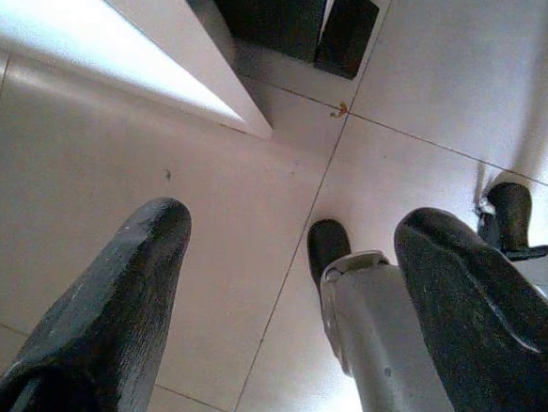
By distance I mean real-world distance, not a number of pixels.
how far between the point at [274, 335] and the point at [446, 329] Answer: 61.7 cm
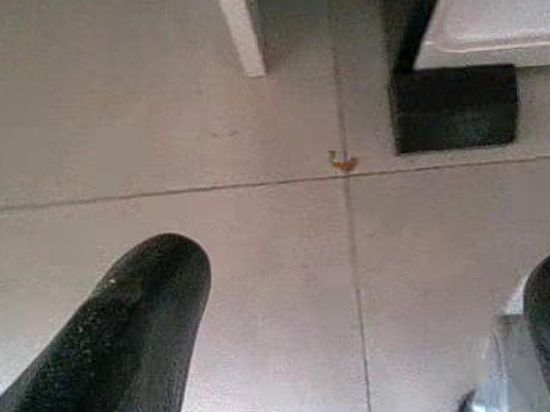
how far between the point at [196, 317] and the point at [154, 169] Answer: 45.9 cm
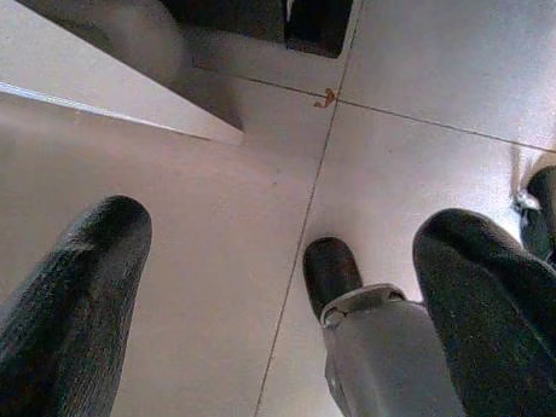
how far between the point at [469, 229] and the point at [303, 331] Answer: 58.8 cm
